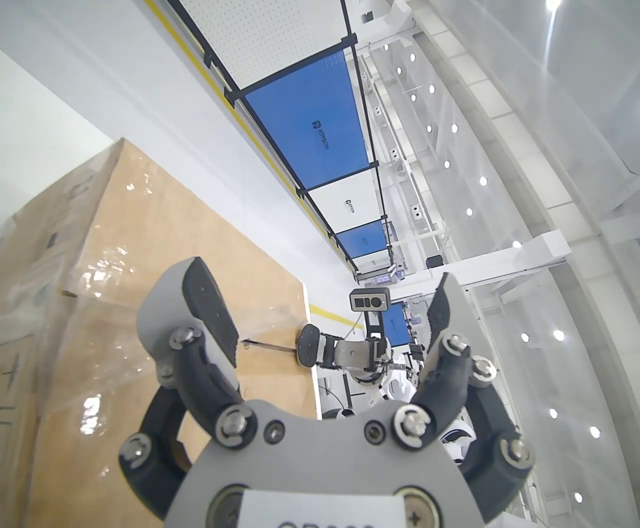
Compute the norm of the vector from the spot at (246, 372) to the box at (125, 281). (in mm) 124 mm or so.
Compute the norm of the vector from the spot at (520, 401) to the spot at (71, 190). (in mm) 7317 mm or so.
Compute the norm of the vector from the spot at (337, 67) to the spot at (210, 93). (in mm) 1054 mm or so.
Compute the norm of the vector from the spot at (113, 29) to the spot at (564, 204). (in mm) 6113 mm or so.
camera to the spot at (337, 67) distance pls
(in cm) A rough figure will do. Somewhere near 194 cm.
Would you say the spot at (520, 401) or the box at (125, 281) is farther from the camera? I think the spot at (520, 401).
